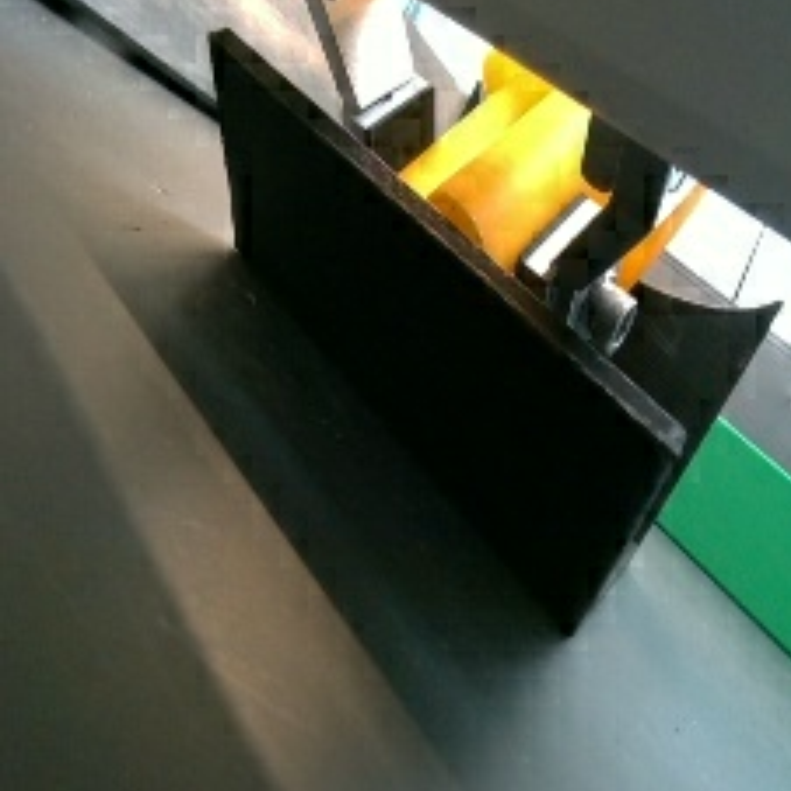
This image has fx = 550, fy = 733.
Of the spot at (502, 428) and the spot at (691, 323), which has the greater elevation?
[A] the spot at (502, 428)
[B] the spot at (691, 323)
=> B
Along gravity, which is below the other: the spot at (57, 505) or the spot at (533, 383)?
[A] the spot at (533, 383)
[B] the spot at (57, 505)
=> B
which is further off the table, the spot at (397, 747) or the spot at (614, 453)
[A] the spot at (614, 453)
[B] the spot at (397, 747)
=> A
